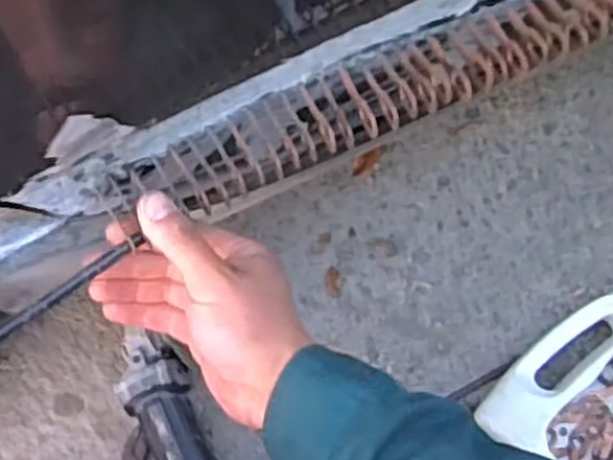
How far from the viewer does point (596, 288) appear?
929mm

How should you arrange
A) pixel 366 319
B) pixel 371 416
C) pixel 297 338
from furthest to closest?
pixel 366 319
pixel 297 338
pixel 371 416

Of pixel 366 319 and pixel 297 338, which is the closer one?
pixel 297 338

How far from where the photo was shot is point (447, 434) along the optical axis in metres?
0.39

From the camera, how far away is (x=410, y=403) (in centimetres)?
40.8

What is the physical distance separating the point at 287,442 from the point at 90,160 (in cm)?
19.4

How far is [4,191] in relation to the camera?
1.459ft

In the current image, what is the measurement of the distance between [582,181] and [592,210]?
39mm

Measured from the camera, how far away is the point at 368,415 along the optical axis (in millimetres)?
401

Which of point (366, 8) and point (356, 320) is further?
point (356, 320)

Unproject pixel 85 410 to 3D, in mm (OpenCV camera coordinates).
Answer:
(-243, 199, 884)

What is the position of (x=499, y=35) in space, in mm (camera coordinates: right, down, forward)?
(127, -126, 536)

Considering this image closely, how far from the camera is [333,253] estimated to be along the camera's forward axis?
95.0cm

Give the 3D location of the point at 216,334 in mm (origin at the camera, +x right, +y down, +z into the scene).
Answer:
(-48, 56, 433)

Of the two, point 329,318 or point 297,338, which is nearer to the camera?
point 297,338

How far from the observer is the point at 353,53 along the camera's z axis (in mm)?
526

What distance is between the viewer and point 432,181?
0.98 meters

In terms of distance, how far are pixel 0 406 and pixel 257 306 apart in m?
0.57

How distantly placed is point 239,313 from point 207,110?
13.4cm

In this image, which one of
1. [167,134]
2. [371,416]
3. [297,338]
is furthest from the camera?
[167,134]

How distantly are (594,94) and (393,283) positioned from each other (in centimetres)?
37.2

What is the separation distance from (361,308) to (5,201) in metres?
0.54

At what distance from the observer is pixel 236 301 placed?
43.4cm
